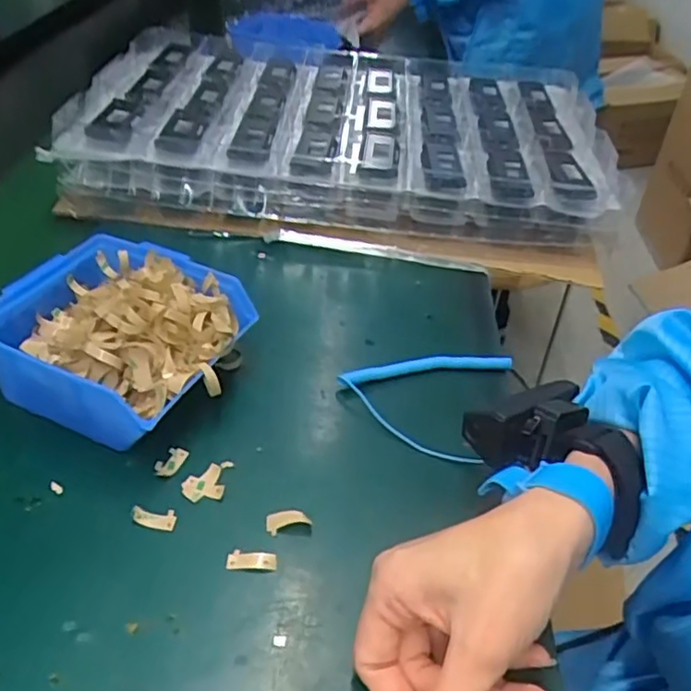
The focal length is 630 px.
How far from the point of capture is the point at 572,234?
57.5 centimetres

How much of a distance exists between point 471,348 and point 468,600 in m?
0.25

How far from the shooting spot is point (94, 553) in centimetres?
33.7

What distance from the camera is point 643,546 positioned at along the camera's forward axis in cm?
31.3

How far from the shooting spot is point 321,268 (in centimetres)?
56.9

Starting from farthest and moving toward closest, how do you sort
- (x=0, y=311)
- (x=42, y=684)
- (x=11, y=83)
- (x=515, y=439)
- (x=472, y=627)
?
1. (x=11, y=83)
2. (x=0, y=311)
3. (x=515, y=439)
4. (x=42, y=684)
5. (x=472, y=627)

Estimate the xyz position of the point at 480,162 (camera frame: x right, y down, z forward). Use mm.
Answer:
(131, -177, 612)

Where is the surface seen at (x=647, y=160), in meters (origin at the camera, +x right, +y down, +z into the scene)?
(1.108, -0.680, 2.329)

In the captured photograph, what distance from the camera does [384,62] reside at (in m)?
0.78

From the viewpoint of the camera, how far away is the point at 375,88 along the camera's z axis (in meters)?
0.75

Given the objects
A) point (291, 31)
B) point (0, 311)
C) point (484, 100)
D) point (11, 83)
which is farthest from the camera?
point (11, 83)

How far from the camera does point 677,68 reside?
235.7cm

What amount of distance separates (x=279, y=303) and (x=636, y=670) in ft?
1.20

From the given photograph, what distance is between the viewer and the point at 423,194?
1.866 feet

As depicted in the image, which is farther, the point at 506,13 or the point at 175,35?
the point at 506,13

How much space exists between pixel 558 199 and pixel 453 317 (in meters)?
0.15

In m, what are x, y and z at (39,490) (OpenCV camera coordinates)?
(-0.175, 0.083, 0.362)

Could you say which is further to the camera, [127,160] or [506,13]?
[506,13]

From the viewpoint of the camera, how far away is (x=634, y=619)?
36.8cm

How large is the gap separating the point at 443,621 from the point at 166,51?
0.69m

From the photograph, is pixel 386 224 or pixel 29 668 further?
pixel 386 224

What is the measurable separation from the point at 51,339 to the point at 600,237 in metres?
0.46

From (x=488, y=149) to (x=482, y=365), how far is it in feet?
0.87
